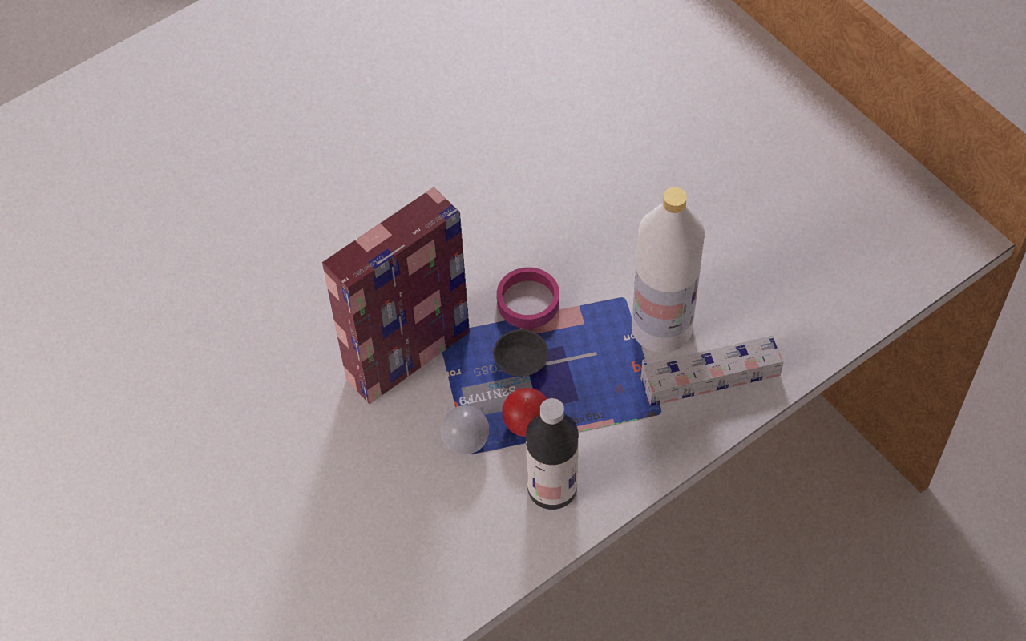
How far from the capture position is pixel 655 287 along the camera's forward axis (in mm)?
2238

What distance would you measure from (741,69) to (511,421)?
76.6 centimetres

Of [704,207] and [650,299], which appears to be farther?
[704,207]

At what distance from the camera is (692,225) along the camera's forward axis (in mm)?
2165

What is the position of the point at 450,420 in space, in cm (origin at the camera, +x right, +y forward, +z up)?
(-8.4, 224.5, -13.5)

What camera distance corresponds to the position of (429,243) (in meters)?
2.149

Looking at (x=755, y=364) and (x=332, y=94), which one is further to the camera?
(x=332, y=94)

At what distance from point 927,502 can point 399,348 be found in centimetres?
128.6

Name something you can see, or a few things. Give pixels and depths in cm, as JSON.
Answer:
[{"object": "box", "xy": [399, 294], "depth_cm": 218.5}]

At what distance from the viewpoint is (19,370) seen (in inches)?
93.58

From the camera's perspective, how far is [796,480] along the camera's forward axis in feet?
10.305

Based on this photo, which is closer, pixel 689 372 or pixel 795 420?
pixel 689 372

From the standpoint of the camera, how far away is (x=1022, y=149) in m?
2.326

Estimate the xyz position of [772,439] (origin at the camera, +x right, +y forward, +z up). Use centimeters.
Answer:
(50.0, 319.0, -23.0)

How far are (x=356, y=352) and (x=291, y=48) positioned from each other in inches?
27.45

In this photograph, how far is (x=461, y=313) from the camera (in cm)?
233.8

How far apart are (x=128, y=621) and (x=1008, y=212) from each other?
1375 mm

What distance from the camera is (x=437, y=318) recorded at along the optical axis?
7.544 ft
